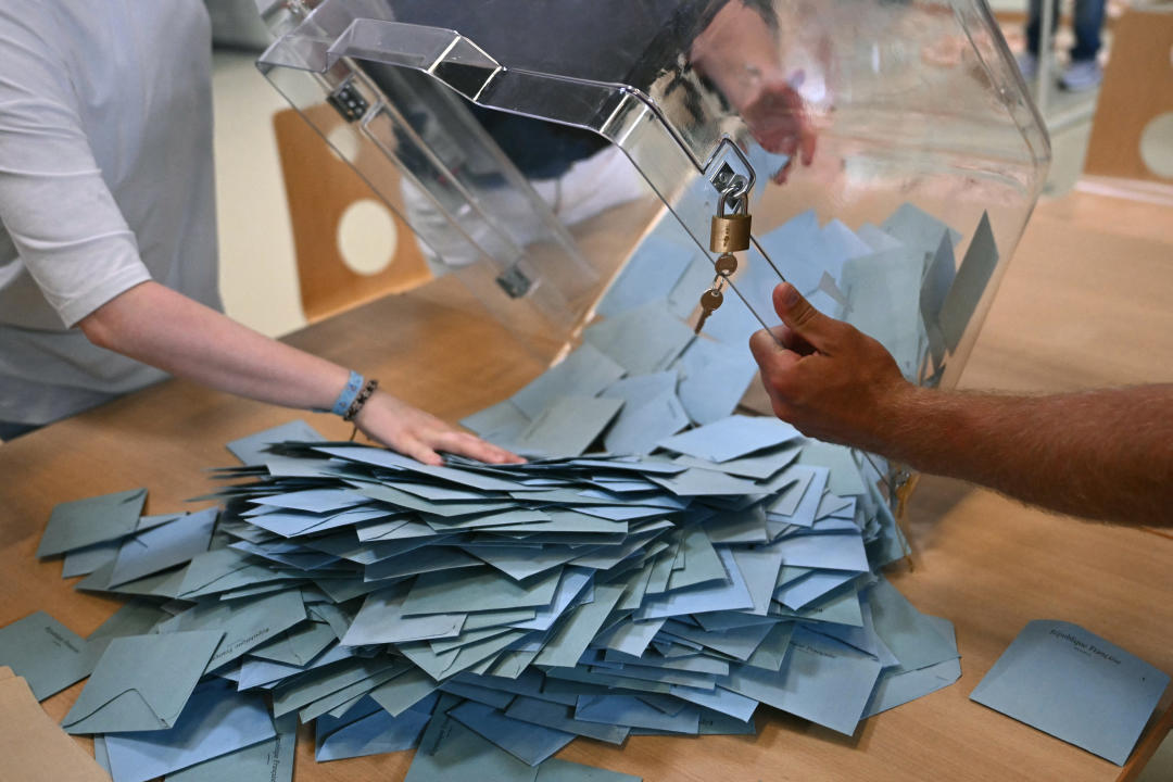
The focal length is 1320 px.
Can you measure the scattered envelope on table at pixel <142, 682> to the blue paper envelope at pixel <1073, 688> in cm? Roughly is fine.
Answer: 74
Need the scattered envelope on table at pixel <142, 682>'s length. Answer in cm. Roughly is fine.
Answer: 15
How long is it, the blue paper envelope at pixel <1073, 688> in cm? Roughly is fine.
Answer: 13
